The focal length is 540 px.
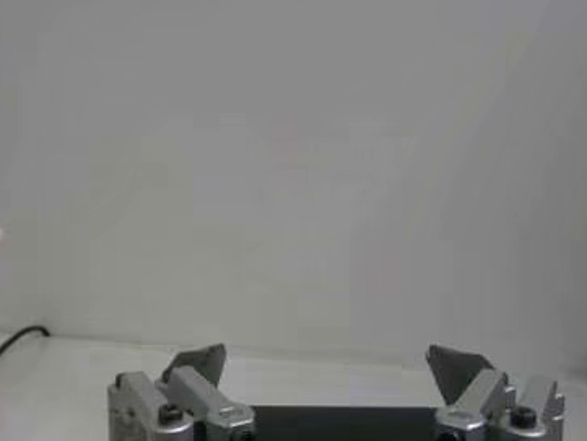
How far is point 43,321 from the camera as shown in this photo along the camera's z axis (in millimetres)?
656

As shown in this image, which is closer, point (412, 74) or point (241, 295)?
point (412, 74)

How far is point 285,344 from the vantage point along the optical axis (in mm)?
602

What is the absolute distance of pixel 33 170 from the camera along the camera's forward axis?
0.628m

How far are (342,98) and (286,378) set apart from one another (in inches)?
11.36

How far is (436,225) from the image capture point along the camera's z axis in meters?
0.550

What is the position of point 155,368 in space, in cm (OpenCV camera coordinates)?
(-14.4, 15.5, 56.3)

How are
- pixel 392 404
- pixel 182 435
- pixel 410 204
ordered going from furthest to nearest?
1. pixel 410 204
2. pixel 392 404
3. pixel 182 435

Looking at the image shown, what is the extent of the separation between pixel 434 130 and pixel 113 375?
0.409m

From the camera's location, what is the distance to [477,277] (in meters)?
0.552

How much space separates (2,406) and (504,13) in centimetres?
58.8

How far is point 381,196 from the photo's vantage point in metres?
0.555

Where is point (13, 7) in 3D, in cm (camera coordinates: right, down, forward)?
(-31.1, -23.7, 60.8)

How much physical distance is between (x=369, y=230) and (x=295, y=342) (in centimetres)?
15.2

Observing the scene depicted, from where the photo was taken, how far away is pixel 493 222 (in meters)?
0.540

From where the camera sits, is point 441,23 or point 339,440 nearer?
point 339,440

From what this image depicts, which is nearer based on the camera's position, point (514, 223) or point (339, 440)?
point (339, 440)

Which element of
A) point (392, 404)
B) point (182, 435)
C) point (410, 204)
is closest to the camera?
point (182, 435)

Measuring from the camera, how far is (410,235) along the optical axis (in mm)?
557

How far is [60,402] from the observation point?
494mm

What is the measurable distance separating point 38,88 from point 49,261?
0.198 meters

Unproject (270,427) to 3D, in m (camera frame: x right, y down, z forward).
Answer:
(-0.007, 0.061, 0.157)

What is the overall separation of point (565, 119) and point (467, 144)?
3.64 inches
